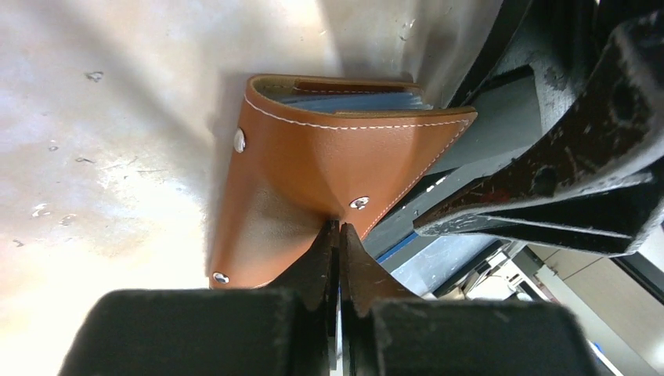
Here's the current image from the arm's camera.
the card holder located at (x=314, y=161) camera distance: 3.9 inches
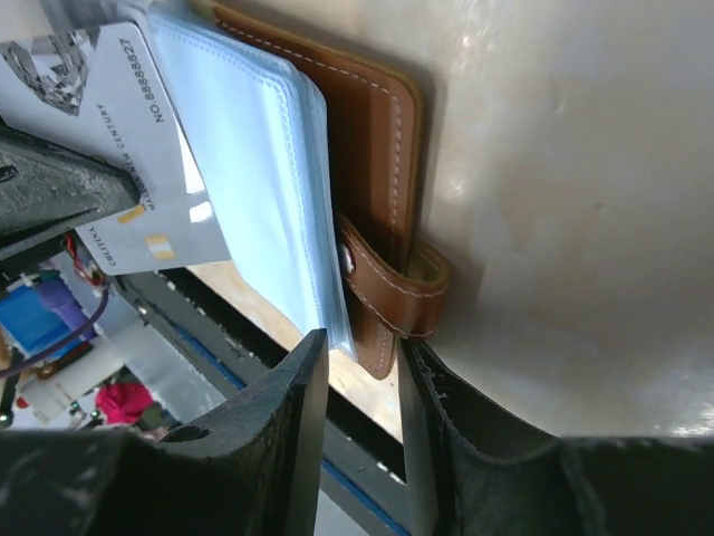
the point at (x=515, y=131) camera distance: 3.3 inches
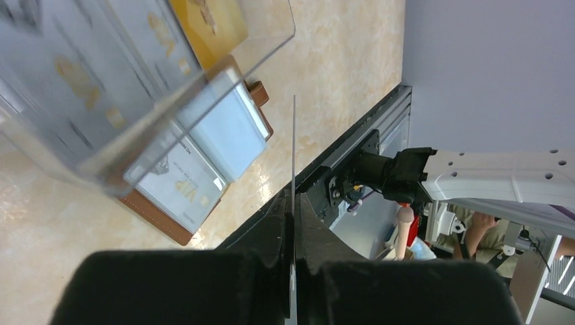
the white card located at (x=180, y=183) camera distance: 10.1 inches
